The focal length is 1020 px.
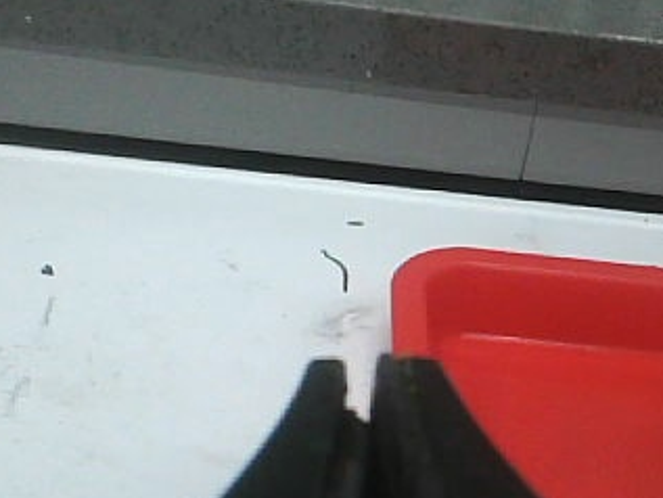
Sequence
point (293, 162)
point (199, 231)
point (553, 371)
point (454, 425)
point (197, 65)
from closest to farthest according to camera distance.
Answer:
point (454, 425)
point (553, 371)
point (199, 231)
point (197, 65)
point (293, 162)

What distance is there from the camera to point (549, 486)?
13.87 inches

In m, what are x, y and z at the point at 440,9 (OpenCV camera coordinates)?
(0.054, -0.118, 0.499)

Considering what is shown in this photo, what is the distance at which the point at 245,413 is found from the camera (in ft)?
1.227

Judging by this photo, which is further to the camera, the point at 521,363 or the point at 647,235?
the point at 647,235

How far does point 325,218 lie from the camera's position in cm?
50.4

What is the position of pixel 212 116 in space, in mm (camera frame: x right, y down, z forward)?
(-62, -69, 535)

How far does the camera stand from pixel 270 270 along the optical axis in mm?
458

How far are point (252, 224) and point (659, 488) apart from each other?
223 mm

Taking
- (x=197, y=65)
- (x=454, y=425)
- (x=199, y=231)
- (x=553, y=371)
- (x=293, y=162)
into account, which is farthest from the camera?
(x=293, y=162)

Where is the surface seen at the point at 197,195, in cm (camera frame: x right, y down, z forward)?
(-6.6, -2.7, 51.1)

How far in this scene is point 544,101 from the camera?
513 mm

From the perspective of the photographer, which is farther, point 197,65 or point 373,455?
point 197,65

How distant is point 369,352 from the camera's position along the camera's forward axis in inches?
16.21

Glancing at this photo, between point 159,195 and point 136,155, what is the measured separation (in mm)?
44

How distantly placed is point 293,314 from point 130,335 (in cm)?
6.7

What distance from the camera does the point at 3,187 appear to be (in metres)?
0.498

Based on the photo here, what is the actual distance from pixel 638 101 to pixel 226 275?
0.742 ft

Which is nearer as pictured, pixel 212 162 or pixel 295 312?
pixel 295 312

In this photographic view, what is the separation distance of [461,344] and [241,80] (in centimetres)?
18.9

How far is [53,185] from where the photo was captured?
50.5 cm

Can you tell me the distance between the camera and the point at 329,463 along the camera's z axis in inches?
3.80

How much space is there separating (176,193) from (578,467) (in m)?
0.243
